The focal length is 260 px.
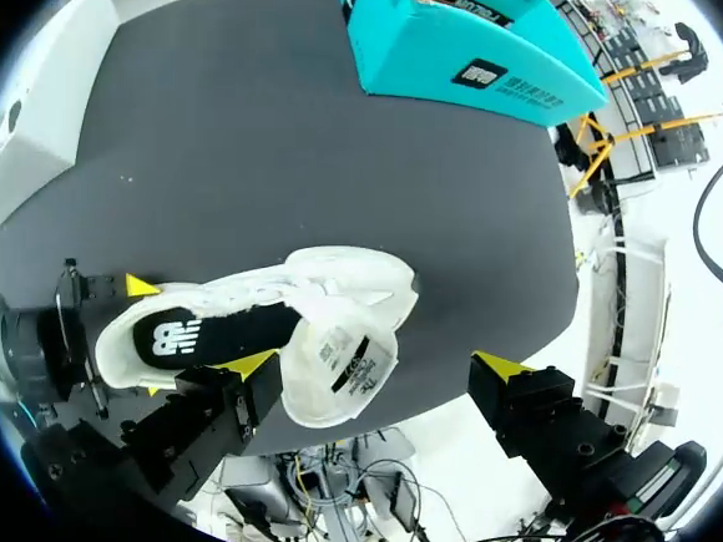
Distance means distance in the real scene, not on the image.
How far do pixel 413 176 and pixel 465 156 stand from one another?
0.092 meters

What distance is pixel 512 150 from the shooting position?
0.339 meters

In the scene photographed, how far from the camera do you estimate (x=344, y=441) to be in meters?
0.922

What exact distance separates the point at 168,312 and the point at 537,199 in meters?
0.519

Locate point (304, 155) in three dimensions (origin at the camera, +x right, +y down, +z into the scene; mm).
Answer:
(-61, -121, 255)

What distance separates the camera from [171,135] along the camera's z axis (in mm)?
210

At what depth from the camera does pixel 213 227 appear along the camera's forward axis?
0.234 metres

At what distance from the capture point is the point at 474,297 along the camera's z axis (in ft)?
1.053

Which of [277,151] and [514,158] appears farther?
[514,158]

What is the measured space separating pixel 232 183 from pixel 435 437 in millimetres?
1472

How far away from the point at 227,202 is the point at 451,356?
0.319 metres

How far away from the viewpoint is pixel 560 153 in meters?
1.444

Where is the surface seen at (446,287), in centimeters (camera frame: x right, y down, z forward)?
(10.3, 2.0, 30.8)

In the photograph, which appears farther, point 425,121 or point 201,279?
point 425,121

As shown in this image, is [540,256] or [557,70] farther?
[540,256]

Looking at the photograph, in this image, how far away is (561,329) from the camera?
39.1cm

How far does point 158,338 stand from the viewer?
18.6cm

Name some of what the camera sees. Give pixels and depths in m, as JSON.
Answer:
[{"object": "dark insole", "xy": [213, 338], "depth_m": 0.211}, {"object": "shoe", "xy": [251, 319], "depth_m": 0.234}]
